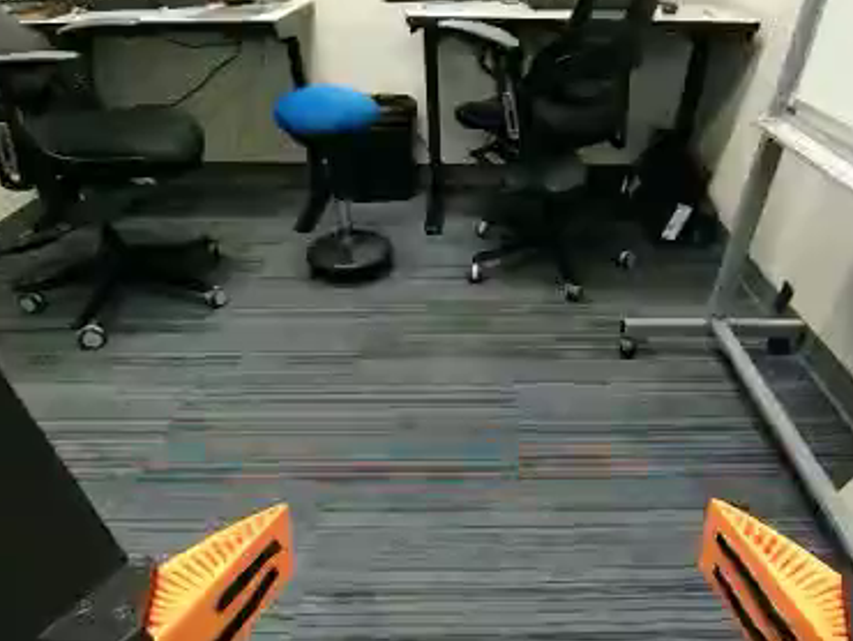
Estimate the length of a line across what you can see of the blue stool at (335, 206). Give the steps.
Real size ≈ 61.3 cm
Edge pixels: (326, 87), (342, 282)
Size in the image = √((342 - 326)² + (282 - 87)²) = 196 px
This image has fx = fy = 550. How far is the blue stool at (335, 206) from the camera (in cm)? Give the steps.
Distance from the camera = focal length × real size / size in the image = 550 × 61.3 / 196 = 172.0 cm
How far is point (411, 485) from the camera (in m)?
1.29
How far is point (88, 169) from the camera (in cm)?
147.0
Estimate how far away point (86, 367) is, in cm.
161.4
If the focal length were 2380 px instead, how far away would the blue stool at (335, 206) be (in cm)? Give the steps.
Distance from the camera = focal length × real size / size in the image = 2380 × 61.3 / 196 = 744.4 cm
